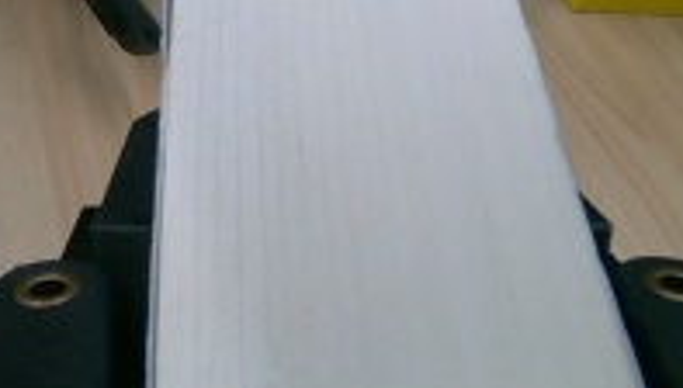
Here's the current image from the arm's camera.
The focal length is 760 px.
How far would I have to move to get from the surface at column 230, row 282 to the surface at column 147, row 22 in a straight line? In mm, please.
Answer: 260 millimetres or so.
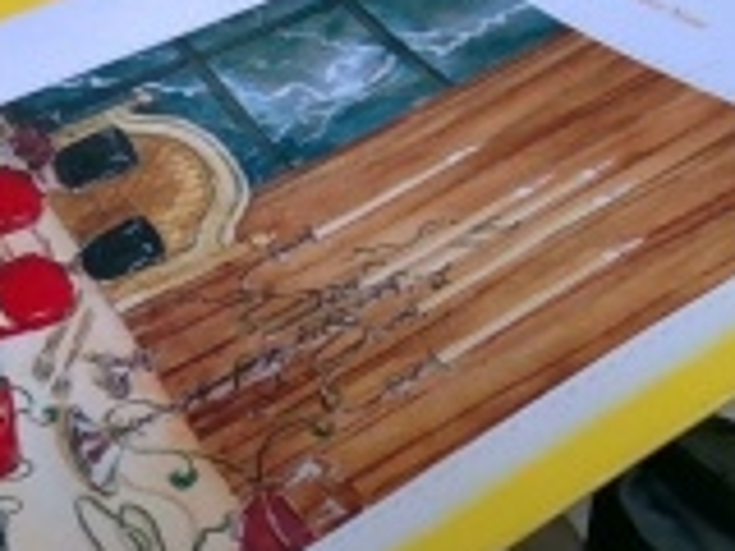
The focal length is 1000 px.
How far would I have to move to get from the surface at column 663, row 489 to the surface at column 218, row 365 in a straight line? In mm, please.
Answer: 69 millimetres or so.
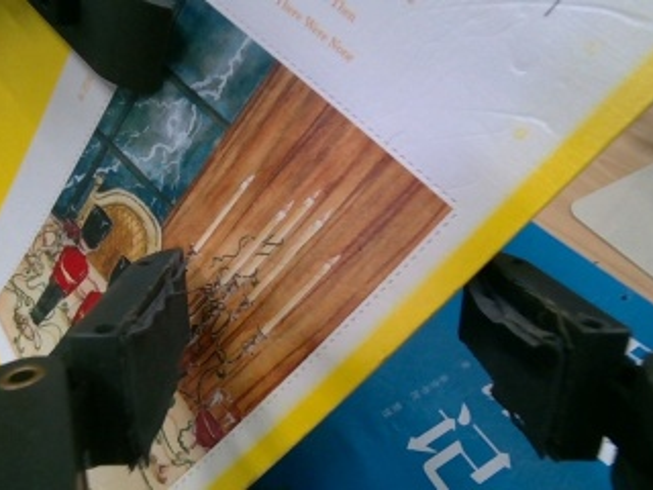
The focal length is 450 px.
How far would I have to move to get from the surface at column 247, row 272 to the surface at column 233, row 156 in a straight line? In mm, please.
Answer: 30 millimetres or so.
